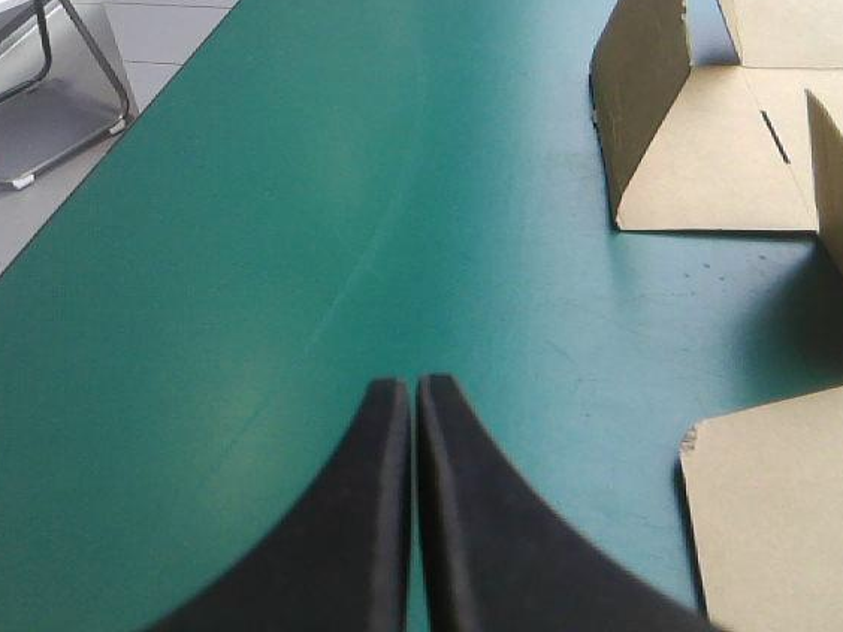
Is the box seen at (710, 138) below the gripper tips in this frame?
No.

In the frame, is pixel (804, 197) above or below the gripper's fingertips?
Above.

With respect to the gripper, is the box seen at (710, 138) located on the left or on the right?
Right.

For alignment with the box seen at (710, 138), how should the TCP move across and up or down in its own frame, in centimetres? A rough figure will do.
19 centimetres right; 4 centimetres down.

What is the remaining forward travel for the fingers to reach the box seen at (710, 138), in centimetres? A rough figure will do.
36 centimetres.

